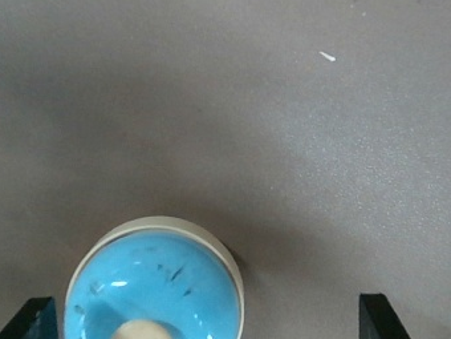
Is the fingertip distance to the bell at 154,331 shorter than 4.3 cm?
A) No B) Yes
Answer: B
